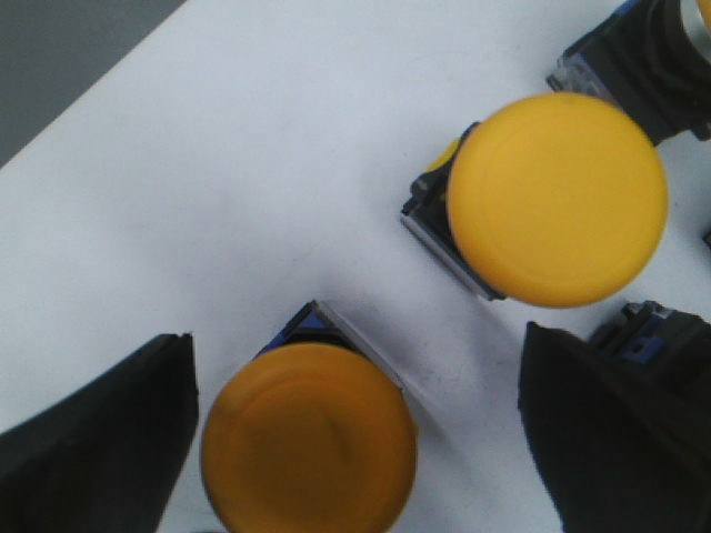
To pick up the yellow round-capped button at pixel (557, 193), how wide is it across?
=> Around 1.5 inches, I'd say.
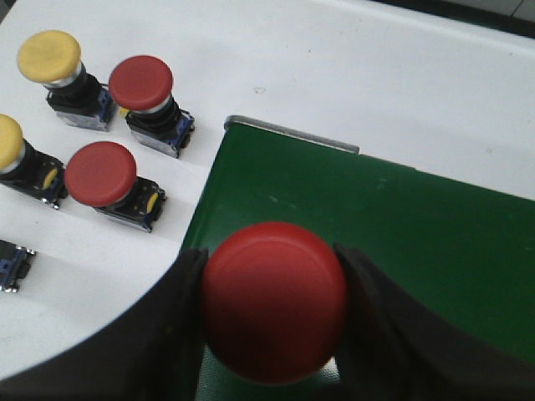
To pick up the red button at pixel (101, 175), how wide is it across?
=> Around 1.5 inches, I'd say.
